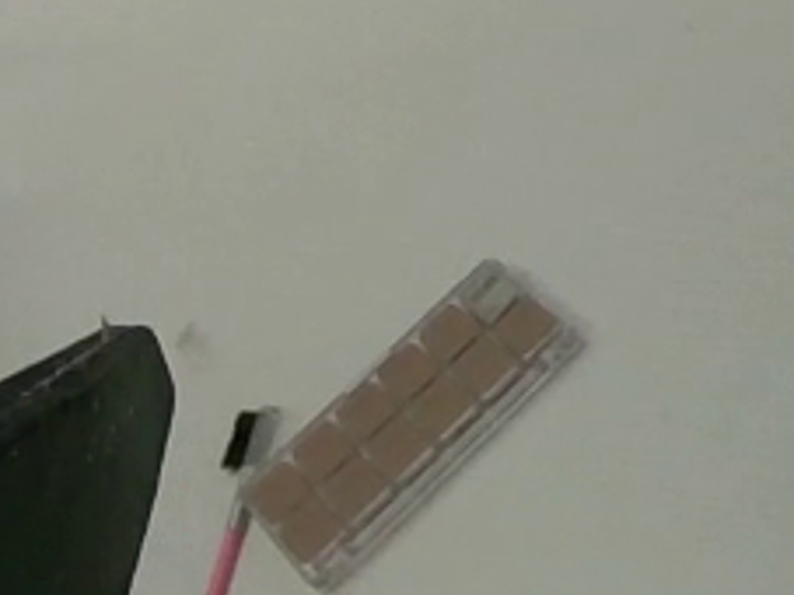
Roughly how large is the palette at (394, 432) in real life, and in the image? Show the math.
Physical span ≈ 12.7 cm
Edges: (282, 544), (538, 292)
Span in pixels = √((538 − 282)² + (544 − 292)²) = 359 px
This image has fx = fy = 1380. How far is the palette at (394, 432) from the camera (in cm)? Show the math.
Depth = focal length × physical span / span in pixels = 1380 × 12.7 / 359 = 48.8 cm
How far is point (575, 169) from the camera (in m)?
0.553
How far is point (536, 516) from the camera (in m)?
0.472
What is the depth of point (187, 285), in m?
0.575
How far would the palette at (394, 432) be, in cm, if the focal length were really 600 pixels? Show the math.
Depth = focal length × physical span / span in pixels = 600 × 12.7 / 359 = 21.2 cm
